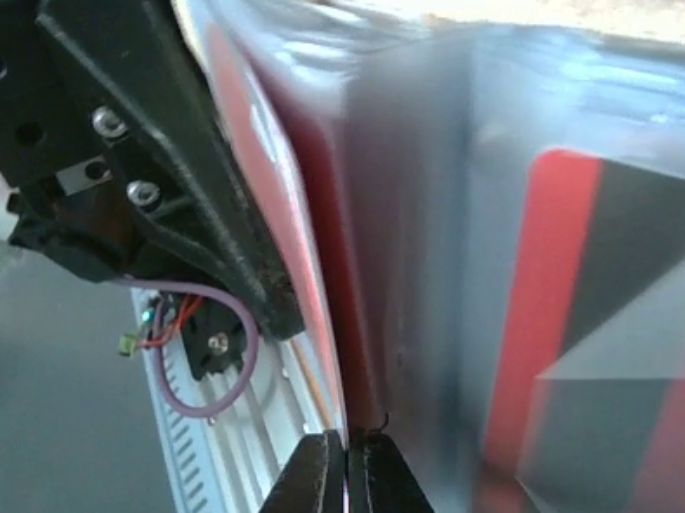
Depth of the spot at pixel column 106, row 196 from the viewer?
approx. 16.5in
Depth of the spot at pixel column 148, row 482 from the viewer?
approx. 19.1in
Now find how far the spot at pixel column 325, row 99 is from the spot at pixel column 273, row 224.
approx. 1.3in
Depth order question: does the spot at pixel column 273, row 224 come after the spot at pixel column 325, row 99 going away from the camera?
yep
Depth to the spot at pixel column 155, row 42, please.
approx. 5.0in
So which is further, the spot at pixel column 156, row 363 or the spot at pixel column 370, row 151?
the spot at pixel column 156, row 363
